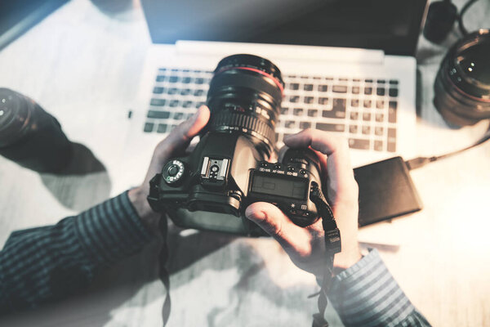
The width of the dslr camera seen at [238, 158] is 133 mm.
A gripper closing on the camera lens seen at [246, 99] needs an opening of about 87 mm.
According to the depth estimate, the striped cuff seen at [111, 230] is 625 mm from the camera.
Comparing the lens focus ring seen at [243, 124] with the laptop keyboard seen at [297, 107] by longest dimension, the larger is the laptop keyboard.
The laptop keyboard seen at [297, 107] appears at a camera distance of 653 mm.
